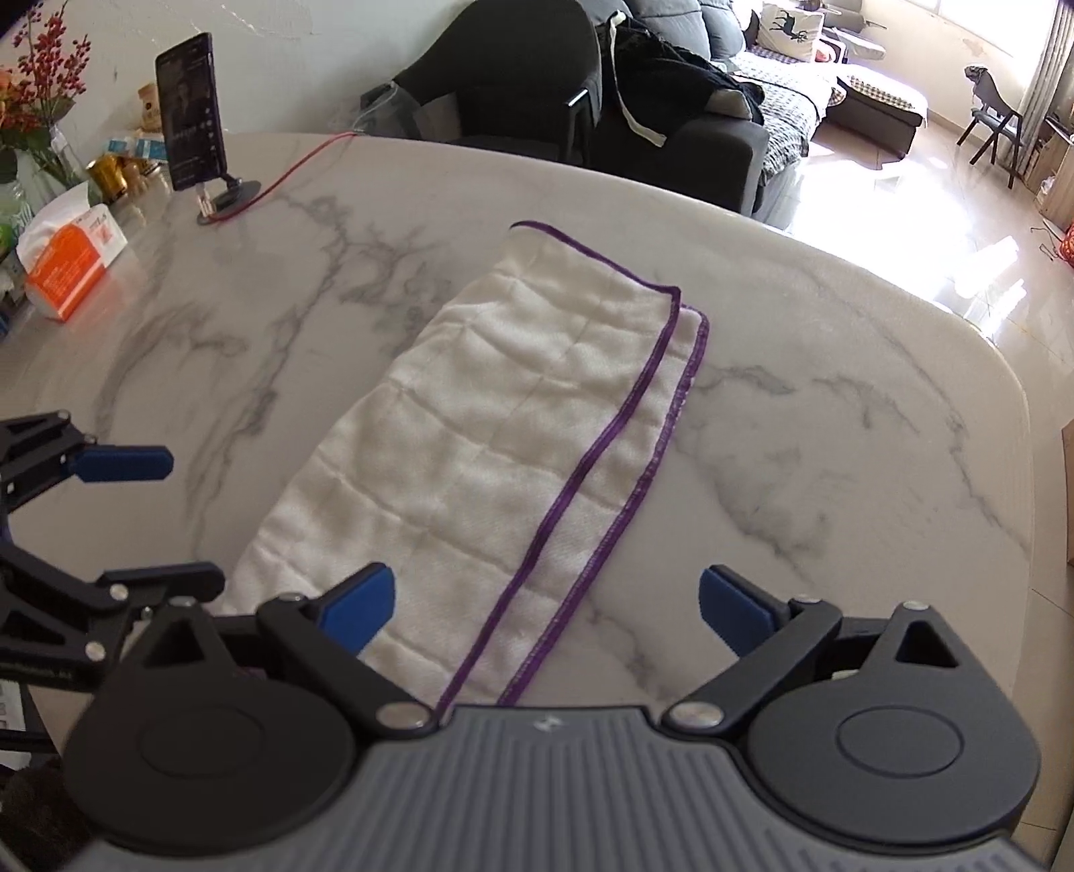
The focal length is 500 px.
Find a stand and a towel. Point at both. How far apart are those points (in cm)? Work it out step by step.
Stand: pixel (237, 197), depth ≈ 42.0 cm
Towel: pixel (484, 437), depth ≈ 24.2 cm
Difference across the image ≈ 41.5 cm
Depth difference = 42.0 − 24.2 = 17.8 cm
Straight-line distance = √(difference across the image² + depth difference²) = √(41.5² + 17.8²) = 45.2 cm
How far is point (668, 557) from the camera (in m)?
0.210
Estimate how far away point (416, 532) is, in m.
0.217
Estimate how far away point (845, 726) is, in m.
0.050
